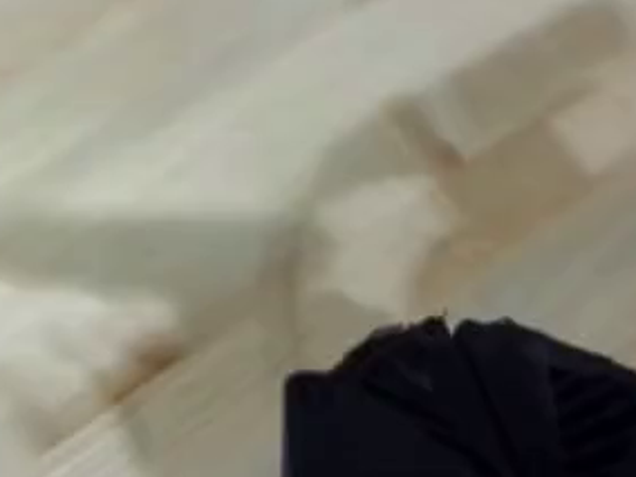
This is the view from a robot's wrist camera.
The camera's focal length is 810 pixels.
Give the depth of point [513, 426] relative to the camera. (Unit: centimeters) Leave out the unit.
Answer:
15.7
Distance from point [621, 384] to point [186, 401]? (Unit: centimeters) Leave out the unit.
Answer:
23.0
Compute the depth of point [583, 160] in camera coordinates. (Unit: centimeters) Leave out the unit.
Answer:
41.6
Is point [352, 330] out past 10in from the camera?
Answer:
yes
